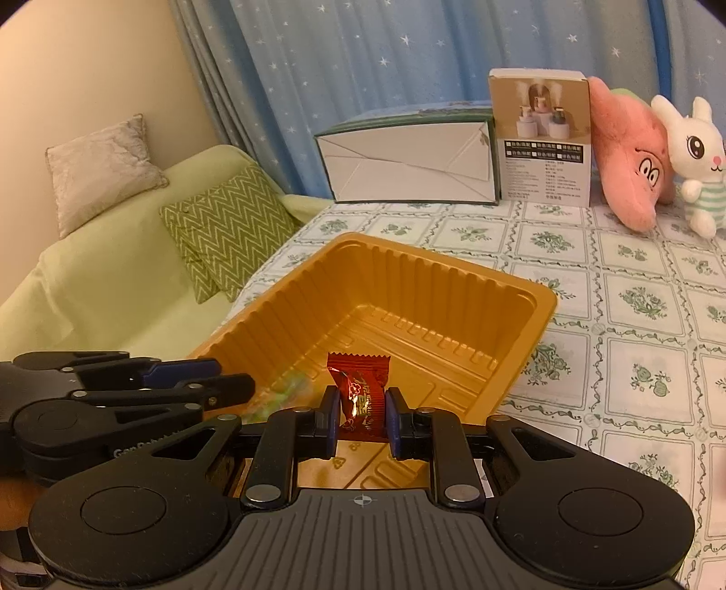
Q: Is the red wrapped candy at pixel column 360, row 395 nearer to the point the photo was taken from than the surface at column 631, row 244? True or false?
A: true
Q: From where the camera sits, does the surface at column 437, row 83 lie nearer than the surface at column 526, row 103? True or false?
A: false
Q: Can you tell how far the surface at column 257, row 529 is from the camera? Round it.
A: approx. 5 cm
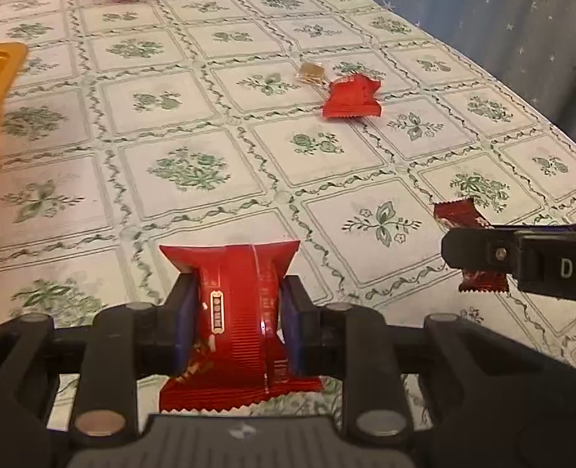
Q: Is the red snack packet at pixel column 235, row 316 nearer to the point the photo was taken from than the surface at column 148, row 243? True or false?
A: true
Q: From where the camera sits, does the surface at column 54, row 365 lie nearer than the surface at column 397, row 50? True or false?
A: true
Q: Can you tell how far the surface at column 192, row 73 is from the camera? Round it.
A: approx. 40 cm
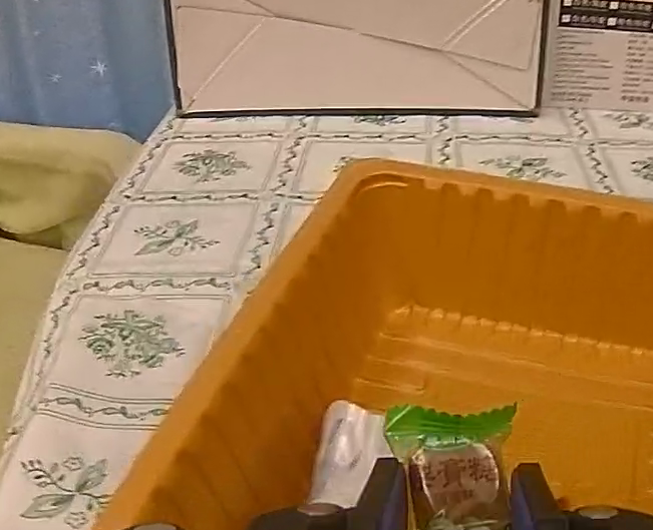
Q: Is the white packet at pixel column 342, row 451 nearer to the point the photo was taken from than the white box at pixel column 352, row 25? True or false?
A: true
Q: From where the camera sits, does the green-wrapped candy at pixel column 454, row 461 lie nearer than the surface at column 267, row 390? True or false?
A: true
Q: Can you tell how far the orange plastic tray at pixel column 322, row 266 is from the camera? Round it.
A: approx. 30 cm
